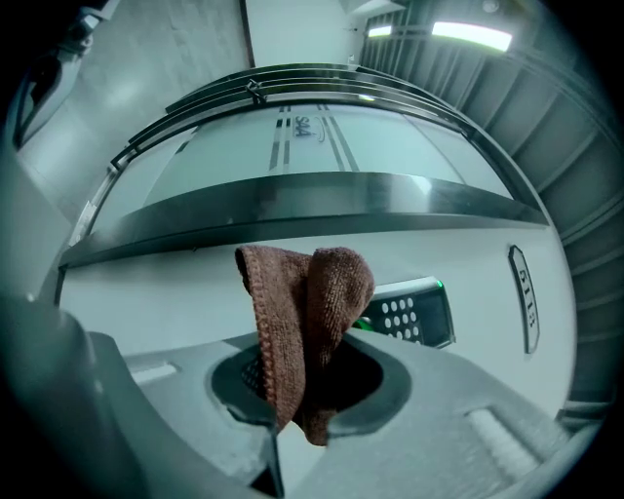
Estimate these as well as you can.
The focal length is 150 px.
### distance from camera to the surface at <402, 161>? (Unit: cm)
About 36.6 centimetres from the camera.

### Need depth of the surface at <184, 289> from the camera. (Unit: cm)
Its depth is about 15.6 centimetres.

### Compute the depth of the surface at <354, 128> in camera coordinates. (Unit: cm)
44.7 centimetres from the camera.

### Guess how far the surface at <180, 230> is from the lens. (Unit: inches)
About 5.9 inches from the camera.

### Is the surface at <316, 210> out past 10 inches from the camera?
No

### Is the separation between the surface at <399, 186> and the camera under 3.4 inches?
No

